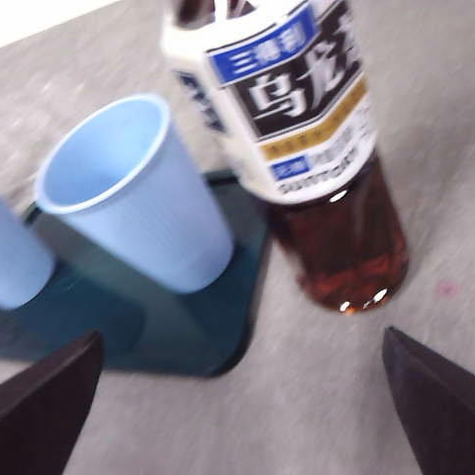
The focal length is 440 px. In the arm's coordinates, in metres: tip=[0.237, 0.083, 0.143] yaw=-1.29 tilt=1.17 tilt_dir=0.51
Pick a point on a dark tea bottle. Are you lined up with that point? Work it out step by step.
Dark tea bottle: pixel (314, 148)
Going straight down, the gripper lands at: (363, 462)
Error right in the picture ≈ 0.028 m (measured parallel to the ground, though from here the point appears left of the landing spot)
Error up in the picture ≈ 0.067 m
Picture right, in the arm's axes = (cos(yaw), sin(yaw)) = (cos(-1.29), sin(-1.29)) = (0.277, -0.961)
Picture up, in the arm's axes = (-sin(yaw), cos(yaw)) = (0.961, 0.277)
Move = error right × picture right + error up × picture up = 0.028 × (0.277, -0.961) + 0.067 × (0.961, 0.277) = (0.072, -0.008) m
Target = tip + move = (0.237, 0.083) + (0.072, -0.008) = (0.309, 0.075) m
Distance to move = √(0.072² + (-0.008)²) = 0.072 m
Lined up (within 0.02 m)? 0.072 ≥ 0.02, so no
